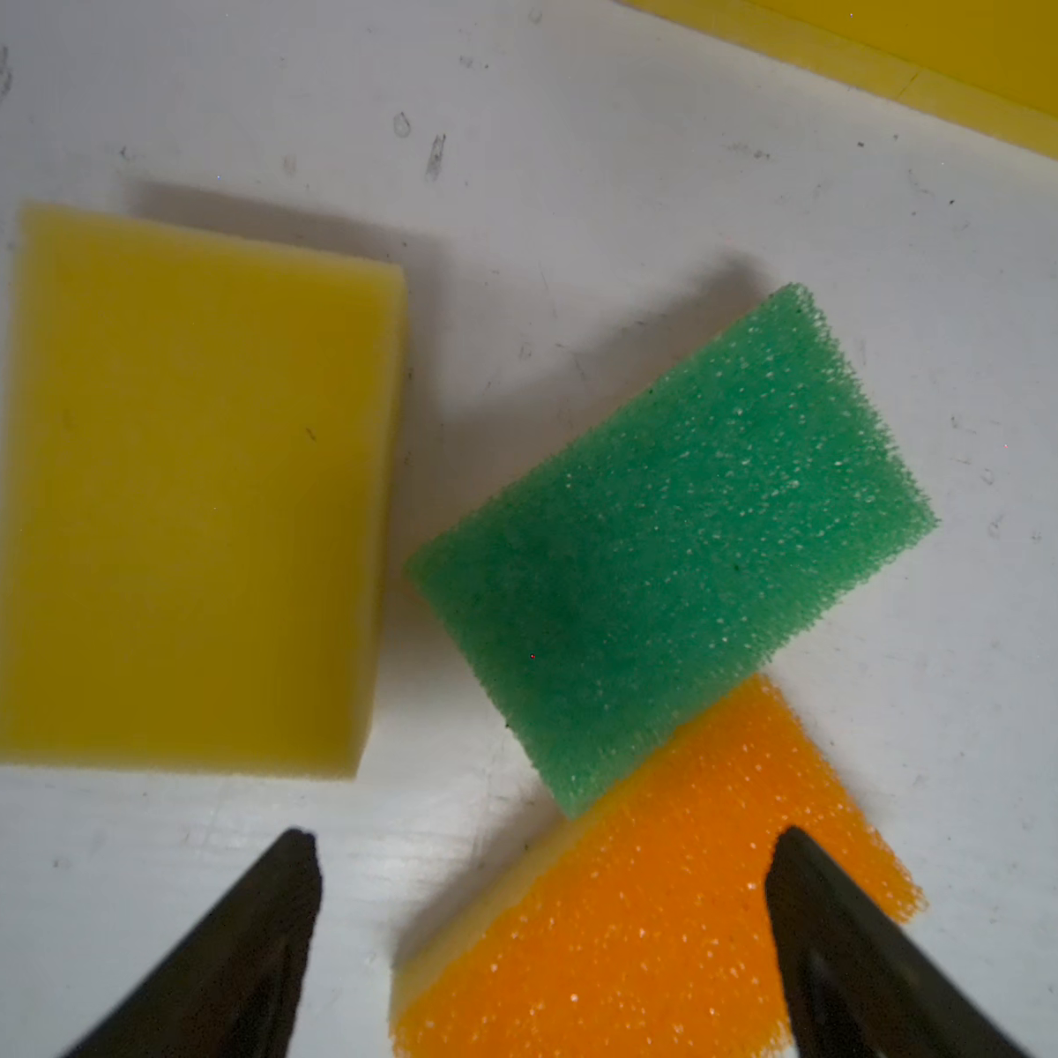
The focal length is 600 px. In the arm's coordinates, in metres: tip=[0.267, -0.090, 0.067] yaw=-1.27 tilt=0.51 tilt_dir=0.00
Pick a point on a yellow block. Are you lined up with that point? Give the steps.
Yellow block: at (204, 387)
Going straight down, the gripper lands at: (495, 733)
Error right in the image ≈ -0.059 m
Error up in the image ≈ 0.075 m
Image right, in the arm's axes = (cos(yaw), sin(yaw)) = (cos(-1.27), sin(-1.27)) = (0.296, -0.955)
Image up, in the arm's axes = (-sin(yaw), cos(yaw)) = (0.955, 0.296)
Move = error right · image right + error up · image up = -0.059 · (0.296, -0.955) + 0.075 · (0.955, 0.296) = (0.054, 0.079) m
Target = tip + move = (0.267, -0.090) + (0.054, 0.079) = (0.321, -0.011) m
Distance to move = √(0.054² + 0.079²) = 0.096 m
Lined up (within 0.02 m)? 0.096 ≥ 0.02, so no
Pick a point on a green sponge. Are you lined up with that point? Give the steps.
Green sponge: at (627, 582)
Going straight down, the gripper lands at: (495, 733)
Error right in the image ≈ 0.028 m
Error up in the image ≈ 0.037 m
Image right, in the arm's axes = (cos(yaw), sin(yaw)) = (cos(-1.27), sin(-1.27)) = (0.296, -0.955)
Image up, in the arm's axes = (-sin(yaw), cos(yaw)) = (0.955, 0.296)
Move = error right · image right + error up · image up = 0.028 · (0.296, -0.955) + 0.037 · (0.955, 0.296) = (0.044, -0.016) m
Target = tip + move = (0.267, -0.090) + (0.044, -0.016) = (0.311, -0.106) m
Distance to move = √(0.044² + (-0.016)²) = 0.047 m
Lined up (within 0.02 m)? 0.047 ≥ 0.02, so no
